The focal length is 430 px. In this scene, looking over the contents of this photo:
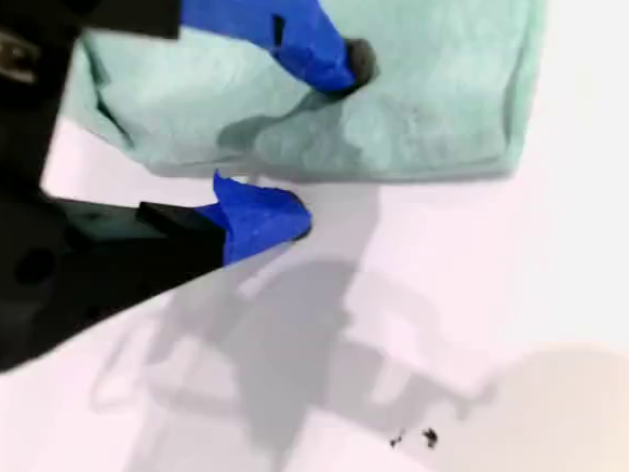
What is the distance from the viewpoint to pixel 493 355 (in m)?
0.080

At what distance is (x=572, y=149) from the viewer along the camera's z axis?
8.2 centimetres

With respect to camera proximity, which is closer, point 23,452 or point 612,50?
point 612,50

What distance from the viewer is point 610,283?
73 millimetres

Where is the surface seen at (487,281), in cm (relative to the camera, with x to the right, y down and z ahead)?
(3.5, 0.9, 8.4)

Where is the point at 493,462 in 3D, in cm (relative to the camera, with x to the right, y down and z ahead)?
(3.2, 4.1, 7.5)

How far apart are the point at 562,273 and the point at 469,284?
0.017 metres

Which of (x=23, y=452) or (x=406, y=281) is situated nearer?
(x=406, y=281)

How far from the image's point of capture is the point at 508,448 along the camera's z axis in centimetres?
7.4

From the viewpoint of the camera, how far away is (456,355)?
0.083 metres

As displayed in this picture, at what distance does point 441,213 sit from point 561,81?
3.6cm

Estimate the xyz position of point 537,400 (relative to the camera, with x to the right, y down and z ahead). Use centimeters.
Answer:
(4.0, 2.9, 7.4)

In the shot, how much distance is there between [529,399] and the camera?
0.245 feet

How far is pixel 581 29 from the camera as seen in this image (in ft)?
0.284

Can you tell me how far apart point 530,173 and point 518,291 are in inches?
0.95

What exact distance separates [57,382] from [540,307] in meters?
0.162

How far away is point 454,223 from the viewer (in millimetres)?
91

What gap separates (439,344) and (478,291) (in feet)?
0.044

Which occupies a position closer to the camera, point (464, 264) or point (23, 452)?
point (464, 264)

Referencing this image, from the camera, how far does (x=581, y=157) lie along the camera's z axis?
0.266 ft

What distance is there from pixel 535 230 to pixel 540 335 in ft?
0.066
